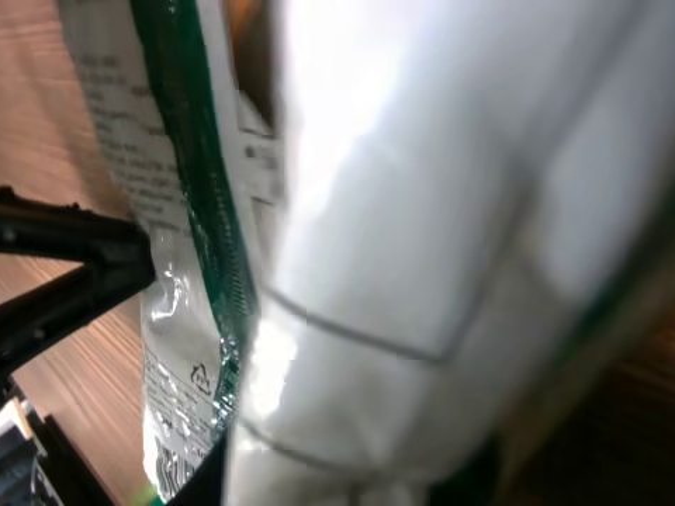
Query: which one is more distant the spot at 459,132 or the spot at 23,113
Result: The spot at 23,113
Query: Compute the depth of the spot at 175,225 in camera coordinates.
Result: Approx. 11 cm
Query: the spot at 324,290 or the spot at 31,122 nearer to camera
Result: The spot at 324,290
